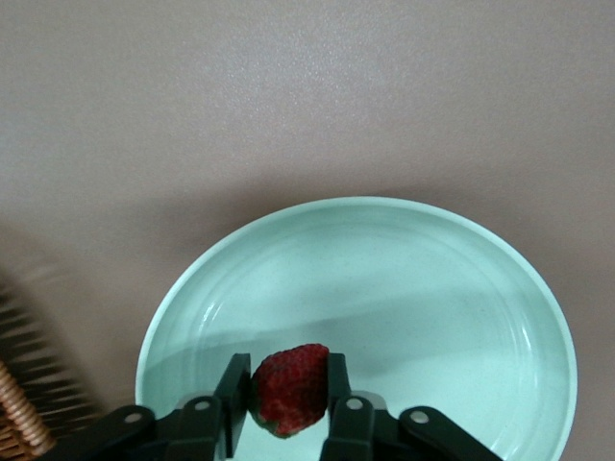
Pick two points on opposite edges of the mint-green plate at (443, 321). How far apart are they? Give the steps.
Physical span ≈ 17.4 cm
Edge pixels: (168, 293), (571, 345)
Span in the image = sqrt((571 - 168)^2 + (345 - 293)^2) = 406 px
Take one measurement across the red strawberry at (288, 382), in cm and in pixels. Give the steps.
Physical span ≈ 3.1 cm
Edge pixels: (287, 436), (289, 350)
Span in the image = sqrt((289 - 287)^2 + (436 - 350)^2) = 86 px
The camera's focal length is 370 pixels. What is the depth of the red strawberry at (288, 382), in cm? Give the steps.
Depth = focal length * physical span / span in the image = 370 * 3.1 / 86 = 13.3 cm
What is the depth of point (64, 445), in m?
0.096
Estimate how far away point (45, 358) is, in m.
0.188
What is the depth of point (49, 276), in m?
0.178
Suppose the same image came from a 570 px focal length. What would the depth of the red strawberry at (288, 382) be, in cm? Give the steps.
Depth = focal length * physical span / span in the image = 570 * 3.1 / 86 = 20.5 cm
